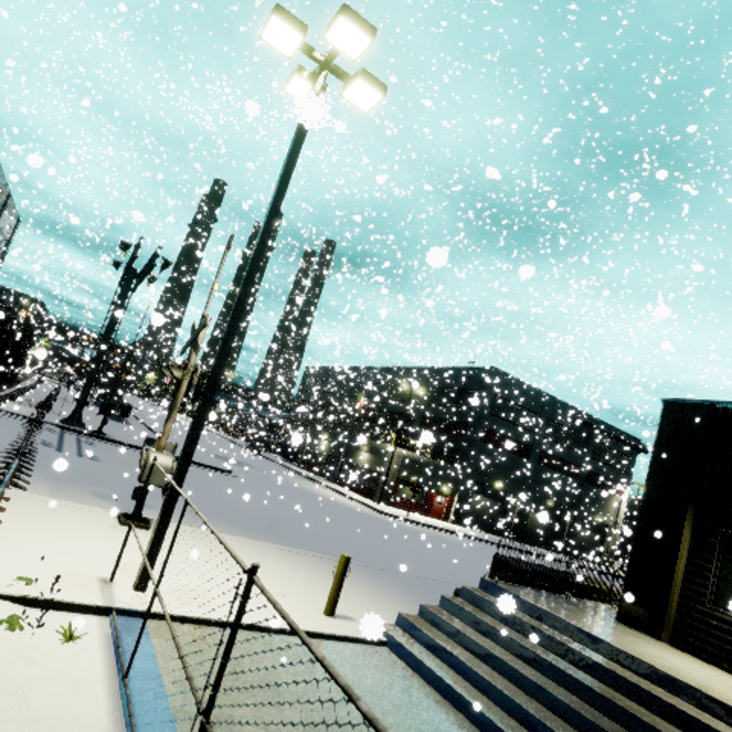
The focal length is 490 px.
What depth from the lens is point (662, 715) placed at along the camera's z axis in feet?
23.6

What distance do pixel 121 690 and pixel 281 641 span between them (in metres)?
3.09

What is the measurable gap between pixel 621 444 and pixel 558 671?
56.2 meters

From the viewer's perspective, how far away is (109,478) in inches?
635

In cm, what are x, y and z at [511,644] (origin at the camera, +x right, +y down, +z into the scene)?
(253, 493, 878)

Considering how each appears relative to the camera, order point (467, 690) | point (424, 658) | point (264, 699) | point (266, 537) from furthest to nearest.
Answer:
1. point (266, 537)
2. point (424, 658)
3. point (467, 690)
4. point (264, 699)

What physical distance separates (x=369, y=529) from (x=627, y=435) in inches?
1756

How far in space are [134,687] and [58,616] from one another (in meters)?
1.75

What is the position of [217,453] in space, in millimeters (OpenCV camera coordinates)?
(-12670, 7492, 40087)

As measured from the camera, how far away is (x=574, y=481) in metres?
53.6

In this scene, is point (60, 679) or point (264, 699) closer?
point (60, 679)

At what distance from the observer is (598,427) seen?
5354cm

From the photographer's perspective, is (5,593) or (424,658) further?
(424,658)

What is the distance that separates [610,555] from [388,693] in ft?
192

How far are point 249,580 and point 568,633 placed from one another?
25.9ft

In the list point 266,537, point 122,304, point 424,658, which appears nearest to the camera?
point 424,658

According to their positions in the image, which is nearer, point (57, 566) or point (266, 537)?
point (57, 566)

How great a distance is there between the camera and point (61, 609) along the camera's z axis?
618 centimetres

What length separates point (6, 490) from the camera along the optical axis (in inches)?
390

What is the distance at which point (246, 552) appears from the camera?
1166 cm

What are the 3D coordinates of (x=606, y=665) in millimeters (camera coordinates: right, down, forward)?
(3767, 4774, 8035)

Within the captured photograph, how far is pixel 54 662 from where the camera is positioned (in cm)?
506

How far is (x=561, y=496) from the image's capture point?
172 feet
